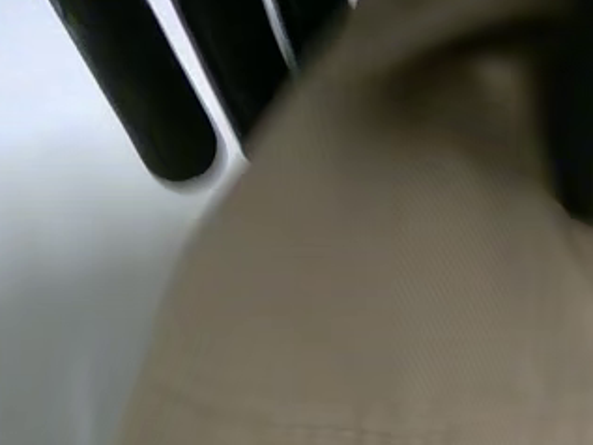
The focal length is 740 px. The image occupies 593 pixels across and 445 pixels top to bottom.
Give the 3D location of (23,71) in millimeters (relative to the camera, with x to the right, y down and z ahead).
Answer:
(-99, -56, 282)

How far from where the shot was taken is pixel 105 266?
18.4 centimetres

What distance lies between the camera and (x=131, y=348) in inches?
6.41

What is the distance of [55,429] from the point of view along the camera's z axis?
0.479 feet

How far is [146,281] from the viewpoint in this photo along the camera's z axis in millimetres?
180

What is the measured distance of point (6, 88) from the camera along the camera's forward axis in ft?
0.884

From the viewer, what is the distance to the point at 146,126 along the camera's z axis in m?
0.138

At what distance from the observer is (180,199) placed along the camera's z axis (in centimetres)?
21.2

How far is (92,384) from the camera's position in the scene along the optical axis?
155 millimetres

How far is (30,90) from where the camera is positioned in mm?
268
